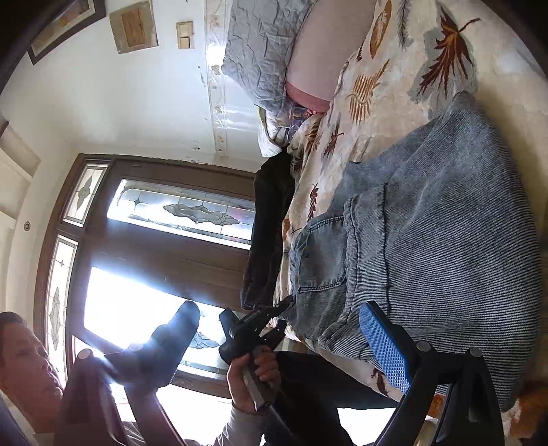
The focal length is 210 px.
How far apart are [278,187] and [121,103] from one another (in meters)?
1.22

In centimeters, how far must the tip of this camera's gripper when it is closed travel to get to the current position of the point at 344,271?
13.6

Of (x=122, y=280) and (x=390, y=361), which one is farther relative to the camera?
(x=122, y=280)

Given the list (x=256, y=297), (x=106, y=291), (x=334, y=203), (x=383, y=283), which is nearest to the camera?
(x=383, y=283)

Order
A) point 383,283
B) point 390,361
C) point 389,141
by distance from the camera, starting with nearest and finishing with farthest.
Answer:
point 390,361 < point 383,283 < point 389,141

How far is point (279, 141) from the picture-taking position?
85.8 cm

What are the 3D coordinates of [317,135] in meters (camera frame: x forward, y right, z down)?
(0.624, 0.130, -0.346)

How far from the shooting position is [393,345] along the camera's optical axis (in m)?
0.07

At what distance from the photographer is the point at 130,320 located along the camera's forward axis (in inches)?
42.16

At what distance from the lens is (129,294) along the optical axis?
3.670 feet

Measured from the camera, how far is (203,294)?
3.945ft

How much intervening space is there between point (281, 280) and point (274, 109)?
0.63 metres

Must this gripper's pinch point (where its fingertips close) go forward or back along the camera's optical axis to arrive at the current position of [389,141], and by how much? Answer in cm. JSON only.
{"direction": "forward", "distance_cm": 7.7}

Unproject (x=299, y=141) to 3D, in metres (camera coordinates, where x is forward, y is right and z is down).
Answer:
(0.763, 0.085, -0.388)

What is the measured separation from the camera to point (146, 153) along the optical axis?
4.304ft

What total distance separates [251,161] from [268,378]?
1.40m

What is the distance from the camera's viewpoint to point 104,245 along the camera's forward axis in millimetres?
1125

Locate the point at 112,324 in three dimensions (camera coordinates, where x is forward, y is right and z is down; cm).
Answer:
(102.2, -112.6, 56.9)

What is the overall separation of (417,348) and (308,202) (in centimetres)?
51.5

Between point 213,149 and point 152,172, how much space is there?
0.52 metres

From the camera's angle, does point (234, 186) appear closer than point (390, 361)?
No

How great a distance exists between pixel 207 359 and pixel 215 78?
159.0 cm

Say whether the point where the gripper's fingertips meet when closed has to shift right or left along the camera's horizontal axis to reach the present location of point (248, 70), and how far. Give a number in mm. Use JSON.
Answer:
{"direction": "left", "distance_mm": 106}

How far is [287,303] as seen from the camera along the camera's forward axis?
1.287ft

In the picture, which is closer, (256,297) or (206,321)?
(256,297)

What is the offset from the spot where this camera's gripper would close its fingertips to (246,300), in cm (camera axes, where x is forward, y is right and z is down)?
(65.6, -12.3, 19.2)

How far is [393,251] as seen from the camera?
0.475 feet
